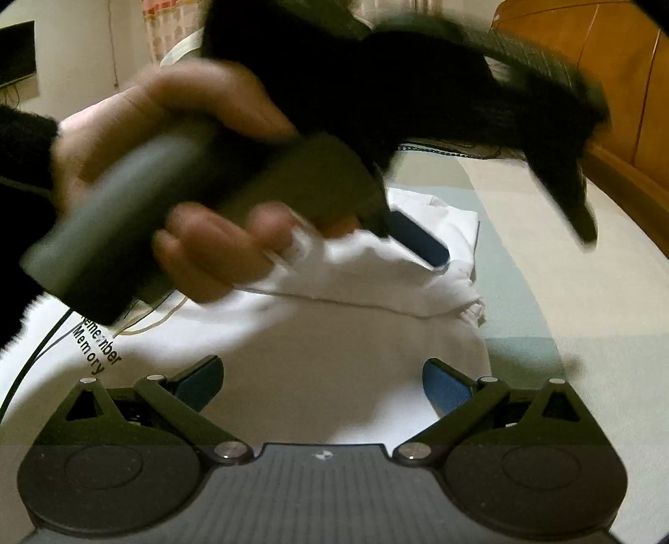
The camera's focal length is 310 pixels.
- The point at (322,392) further away than the point at (90,252)?
- Yes
- what is distance of the point at (381,387) to the camera
- 14.5 centimeters
- Now find how far the point at (217,286) is from the point at (257,367).
- 8.2 centimeters
- What's the as-the-crow-flies distance from the point at (492,215) to the point at (381,387)?
- 23.7 centimeters
- Would you say the point at (257,367) is behind the point at (217,286), depth-wise, from the camera's view?
- Yes
